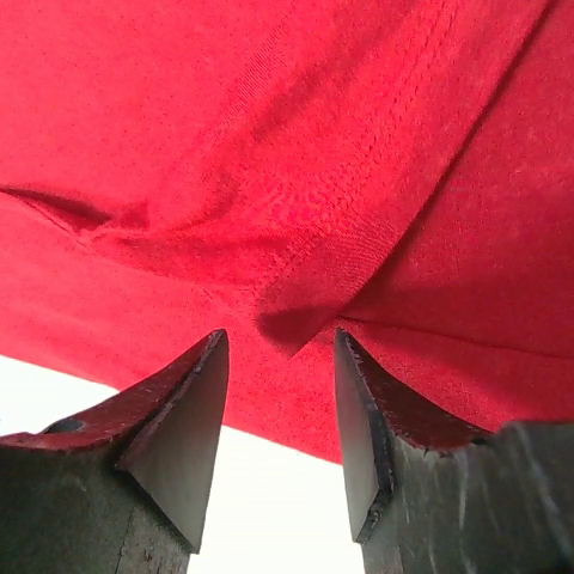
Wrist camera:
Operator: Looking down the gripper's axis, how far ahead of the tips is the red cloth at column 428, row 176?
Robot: About 26 mm.
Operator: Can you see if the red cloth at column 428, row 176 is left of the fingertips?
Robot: no
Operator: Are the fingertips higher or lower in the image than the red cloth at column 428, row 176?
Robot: Lower.
